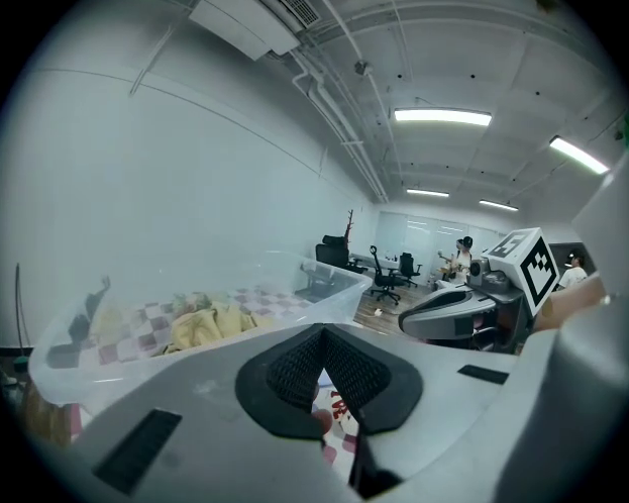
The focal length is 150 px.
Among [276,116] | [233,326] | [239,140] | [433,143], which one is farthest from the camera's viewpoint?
[433,143]

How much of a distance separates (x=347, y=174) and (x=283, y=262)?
128.62 inches

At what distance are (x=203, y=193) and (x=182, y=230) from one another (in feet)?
1.22

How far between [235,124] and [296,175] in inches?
40.29

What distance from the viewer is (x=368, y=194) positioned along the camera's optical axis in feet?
14.81

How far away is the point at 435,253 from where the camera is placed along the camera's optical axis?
4.08m

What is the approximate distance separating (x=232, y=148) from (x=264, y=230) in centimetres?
95.8

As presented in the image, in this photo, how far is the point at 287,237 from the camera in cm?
214.5

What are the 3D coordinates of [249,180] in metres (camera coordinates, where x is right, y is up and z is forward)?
(-0.696, 0.761, 1.479)

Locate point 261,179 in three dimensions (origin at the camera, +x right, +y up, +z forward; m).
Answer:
(-0.602, 0.822, 1.594)

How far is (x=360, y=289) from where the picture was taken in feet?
1.20

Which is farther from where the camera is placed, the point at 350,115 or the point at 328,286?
the point at 350,115

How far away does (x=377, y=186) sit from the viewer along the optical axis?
384.1 centimetres

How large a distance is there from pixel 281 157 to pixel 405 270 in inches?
174.08

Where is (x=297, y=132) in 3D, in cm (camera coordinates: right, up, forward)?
(-25.1, 166.2, 180.5)

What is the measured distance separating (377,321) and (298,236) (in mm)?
1808

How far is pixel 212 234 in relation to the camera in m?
1.29

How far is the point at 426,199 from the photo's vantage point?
4.25m

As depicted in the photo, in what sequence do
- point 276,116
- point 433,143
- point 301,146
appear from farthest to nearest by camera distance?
point 433,143 > point 301,146 > point 276,116

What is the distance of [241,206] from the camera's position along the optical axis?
1480mm

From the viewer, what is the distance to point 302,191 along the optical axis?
218.9 centimetres

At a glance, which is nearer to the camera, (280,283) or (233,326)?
(233,326)

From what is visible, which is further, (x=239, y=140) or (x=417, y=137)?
(x=417, y=137)
